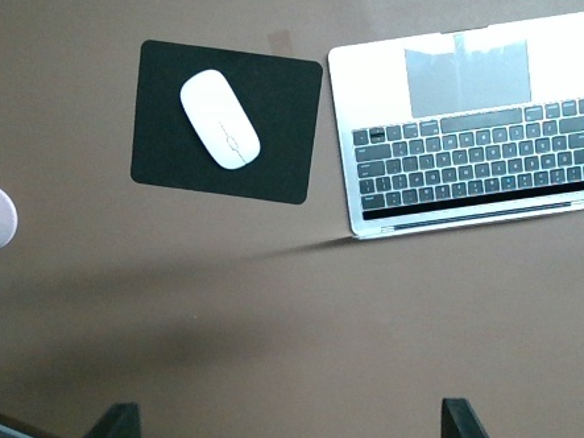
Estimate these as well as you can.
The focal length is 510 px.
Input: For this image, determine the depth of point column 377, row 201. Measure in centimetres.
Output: 58.0 centimeters from the camera.
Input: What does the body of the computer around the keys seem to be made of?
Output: Silver-coloured metal, probably aluminium
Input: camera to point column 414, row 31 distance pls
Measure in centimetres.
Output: It's about 55.4 centimeters away.
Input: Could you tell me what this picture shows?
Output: A view from above of a brown surface with an open laptop, a white mouse on a dark pad, part of a pale rounded object at the left edge, and dark gripper tips along the bottom.
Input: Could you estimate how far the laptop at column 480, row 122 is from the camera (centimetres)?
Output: About 55.7 centimeters.
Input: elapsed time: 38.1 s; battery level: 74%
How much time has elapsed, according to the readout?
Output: 38.1 s
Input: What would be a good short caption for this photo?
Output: Desk Seen From a Gripper
